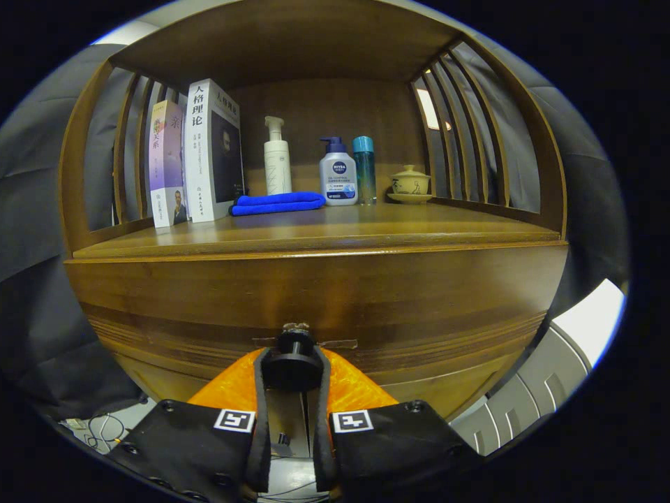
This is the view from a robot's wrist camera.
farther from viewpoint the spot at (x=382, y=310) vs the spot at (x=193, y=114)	the spot at (x=193, y=114)
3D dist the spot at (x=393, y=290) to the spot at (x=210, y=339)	14.4 cm
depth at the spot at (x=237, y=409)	6.4 cm
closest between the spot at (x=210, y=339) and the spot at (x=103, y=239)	the spot at (x=210, y=339)
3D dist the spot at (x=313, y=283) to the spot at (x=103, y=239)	28.2 cm
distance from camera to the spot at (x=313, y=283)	14.1 cm
